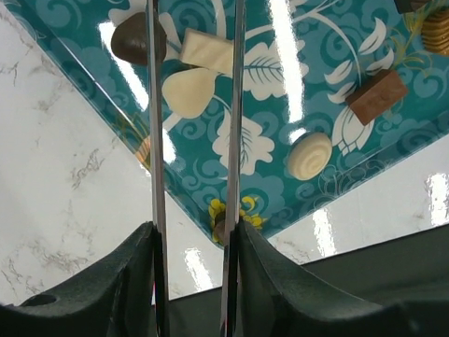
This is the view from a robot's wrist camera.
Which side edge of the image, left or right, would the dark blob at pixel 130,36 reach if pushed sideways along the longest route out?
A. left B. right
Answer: B
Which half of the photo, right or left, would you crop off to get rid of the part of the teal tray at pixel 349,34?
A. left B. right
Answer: B
